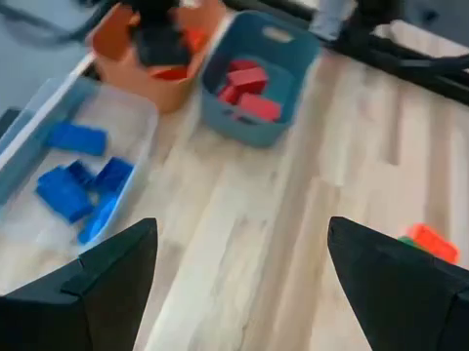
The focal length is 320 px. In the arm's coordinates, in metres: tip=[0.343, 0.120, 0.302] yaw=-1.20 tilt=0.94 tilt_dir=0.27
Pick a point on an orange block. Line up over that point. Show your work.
Orange block: at (426, 237)
Going straight down, the gripper lands at: (188, 337)
Gap right in the image: about 0.322 m
Gap up in the image: about 0.126 m
Image right, in the arm's axes = (cos(yaw), sin(yaw)) = (cos(-1.20), sin(-1.20)) = (0.362, -0.932)
Image up, in the arm's axes = (-sin(yaw), cos(yaw)) = (0.932, 0.362)
Move = gap right * image right + gap up * image up = 0.322 * (0.362, -0.932) + 0.126 * (0.932, 0.362) = (0.234, -0.254) m
New position = tip + move = (0.343, 0.120) + (0.234, -0.254) = (0.577, -0.134) m
Length of the move = sqrt(0.234^2 + (-0.254)^2) = 0.345 m
Lined up before the move (within 0.02 m)? 0.345 >= 0.02, so no
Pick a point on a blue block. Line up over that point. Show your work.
Blue block: at (74, 137)
Going straight down, the gripper lands at: (188, 337)
Gap right in the image: about -0.162 m
Gap up in the image: about 0.226 m
Image right, in the arm's axes = (cos(yaw), sin(yaw)) = (cos(-1.20), sin(-1.20)) = (0.362, -0.932)
Image up, in the arm's axes = (-sin(yaw), cos(yaw)) = (0.932, 0.362)
Move = gap right * image right + gap up * image up = -0.162 * (0.362, -0.932) + 0.226 * (0.932, 0.362) = (0.152, 0.233) m
New position = tip + move = (0.343, 0.120) + (0.152, 0.233) = (0.495, 0.353) m
Length of the move = sqrt(0.152^2 + 0.233^2) = 0.278 m
Lined up before the move (within 0.02 m)? 0.278 >= 0.02, so no
